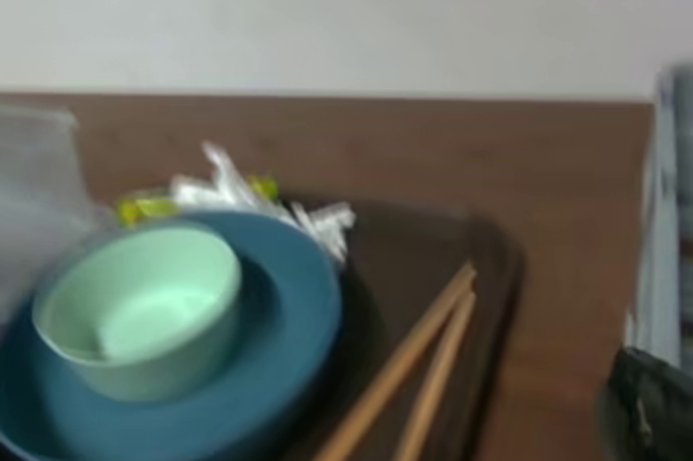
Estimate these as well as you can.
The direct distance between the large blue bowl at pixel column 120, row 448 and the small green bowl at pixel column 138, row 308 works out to 10.3 centimeters.
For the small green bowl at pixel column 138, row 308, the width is 11.2 centimeters.
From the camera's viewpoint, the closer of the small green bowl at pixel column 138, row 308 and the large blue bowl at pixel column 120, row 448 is the large blue bowl.
